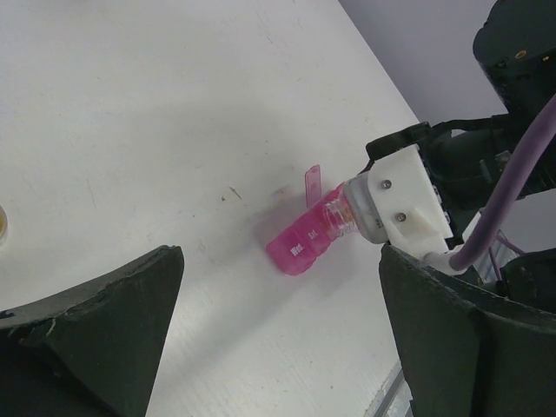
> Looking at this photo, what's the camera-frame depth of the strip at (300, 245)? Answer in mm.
Looks like 308 millimeters.
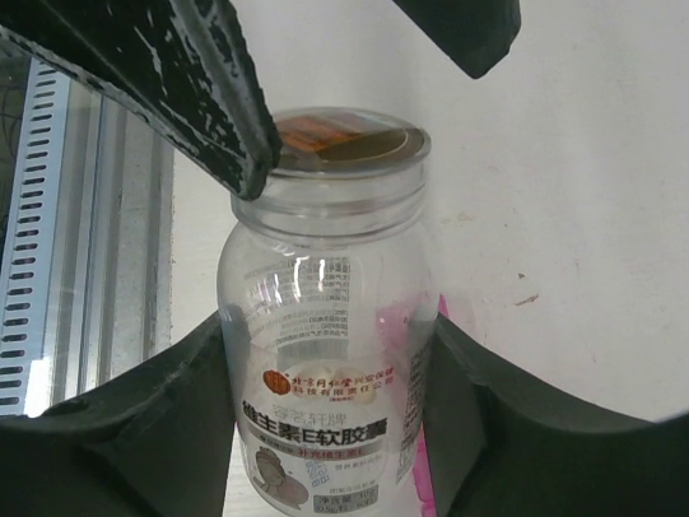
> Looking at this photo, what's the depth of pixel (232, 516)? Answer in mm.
Looks like 287 millimeters.
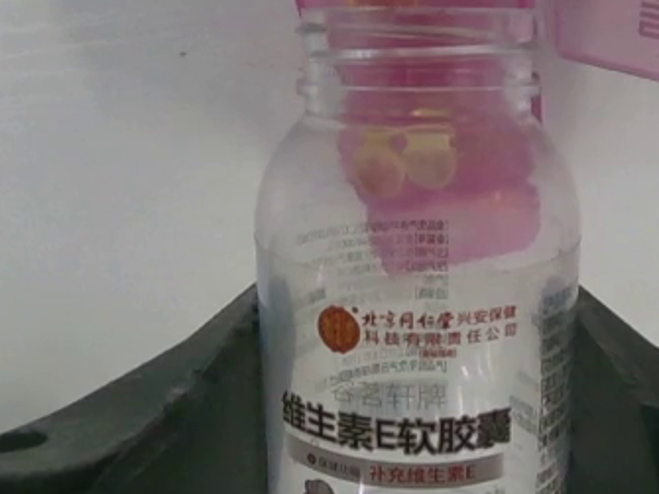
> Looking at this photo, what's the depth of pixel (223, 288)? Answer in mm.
Looks like 217 millimeters.
